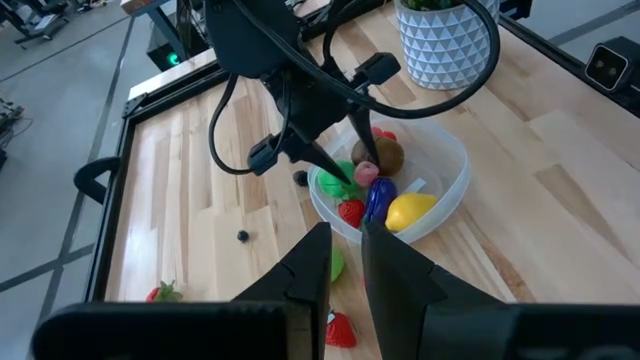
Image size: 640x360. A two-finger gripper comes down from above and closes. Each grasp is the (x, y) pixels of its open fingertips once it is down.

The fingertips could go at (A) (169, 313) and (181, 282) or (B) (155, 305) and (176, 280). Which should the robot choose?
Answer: B

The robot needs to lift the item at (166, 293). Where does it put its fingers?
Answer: [[161, 308], [173, 278]]

